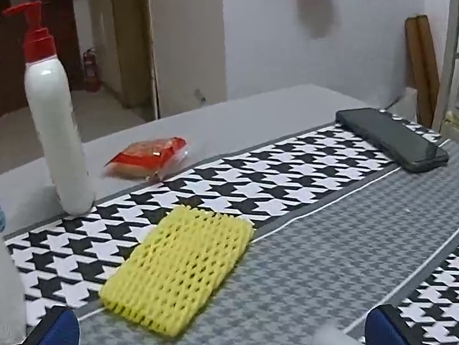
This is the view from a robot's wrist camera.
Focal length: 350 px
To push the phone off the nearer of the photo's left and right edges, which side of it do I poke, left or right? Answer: left
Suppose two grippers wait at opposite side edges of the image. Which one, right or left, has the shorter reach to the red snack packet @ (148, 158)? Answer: left
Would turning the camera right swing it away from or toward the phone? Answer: toward
